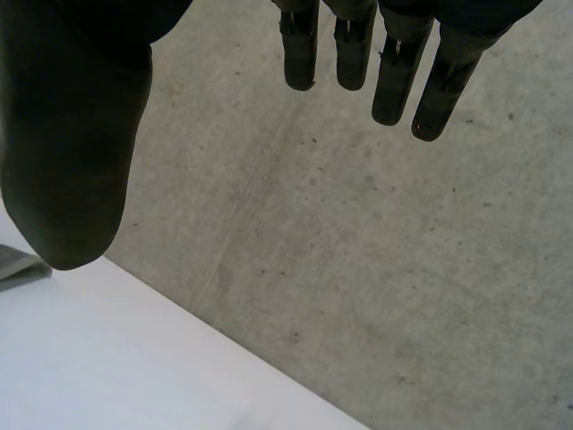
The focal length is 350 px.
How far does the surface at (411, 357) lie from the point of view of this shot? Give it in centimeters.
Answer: The camera is separated from the surface at (411, 357) by 61.6 cm.
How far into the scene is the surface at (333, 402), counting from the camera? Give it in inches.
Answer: Relative to the camera, the surface at (333, 402) sits at a depth of 25.5 in.
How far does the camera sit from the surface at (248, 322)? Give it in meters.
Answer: The range from the camera to the surface at (248, 322) is 0.700 m.
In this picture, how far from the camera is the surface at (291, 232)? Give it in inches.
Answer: From the viewpoint of this photo, the surface at (291, 232) is 26.9 in away.
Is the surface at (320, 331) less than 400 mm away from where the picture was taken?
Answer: no
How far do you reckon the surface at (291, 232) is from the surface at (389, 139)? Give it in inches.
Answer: Taking depth into account, the surface at (291, 232) and the surface at (389, 139) are 9.8 in apart.
